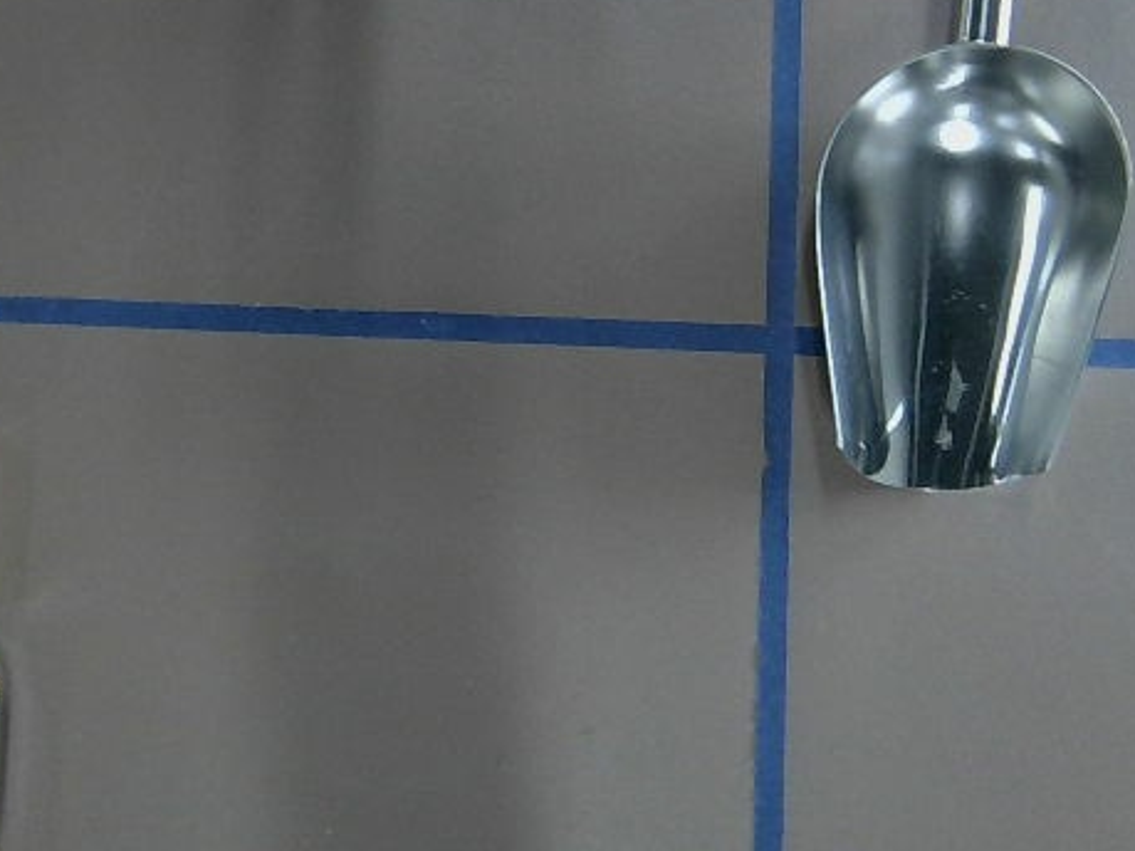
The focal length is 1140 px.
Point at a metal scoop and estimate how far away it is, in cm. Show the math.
Location: (975, 176)
Edge pixels: (863, 96), (1125, 149)
Size in the image = sqrt((1125 - 863)**2 + (149 - 96)**2) = 267 px
Physical size ~ 8.2 cm
Distance = focal length * physical size / size in the image = 1140 * 8.2 / 267 = 35.0 cm
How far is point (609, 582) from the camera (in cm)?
40.3
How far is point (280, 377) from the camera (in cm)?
41.7
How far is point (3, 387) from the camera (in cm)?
42.5
